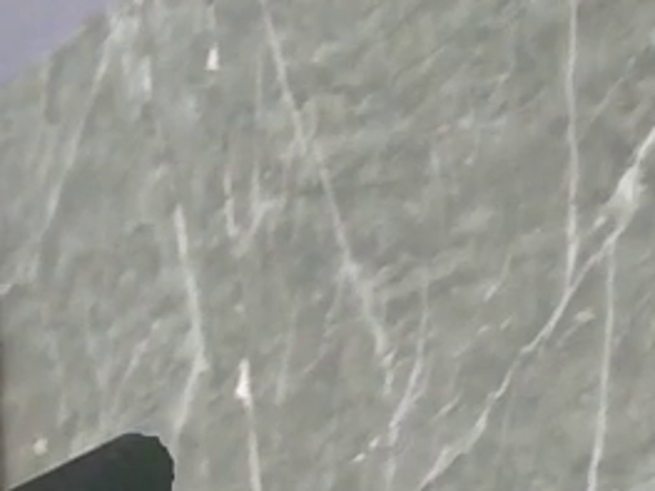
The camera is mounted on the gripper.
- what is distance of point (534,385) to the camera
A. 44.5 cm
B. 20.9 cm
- A.
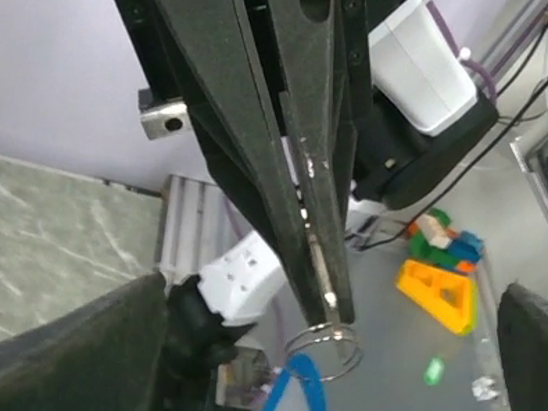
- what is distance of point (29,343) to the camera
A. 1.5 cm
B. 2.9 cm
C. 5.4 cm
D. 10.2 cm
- D.
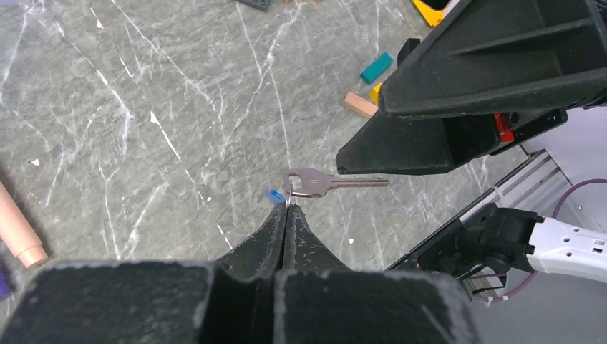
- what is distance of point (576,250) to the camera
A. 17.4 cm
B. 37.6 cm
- B.
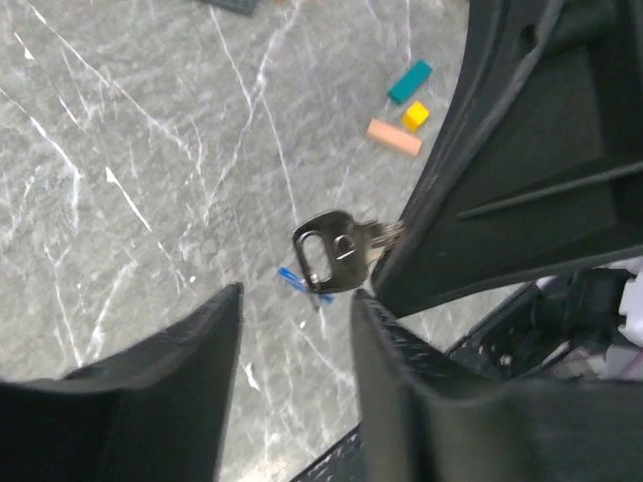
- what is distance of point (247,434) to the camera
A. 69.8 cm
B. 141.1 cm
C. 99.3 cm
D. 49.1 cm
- D.
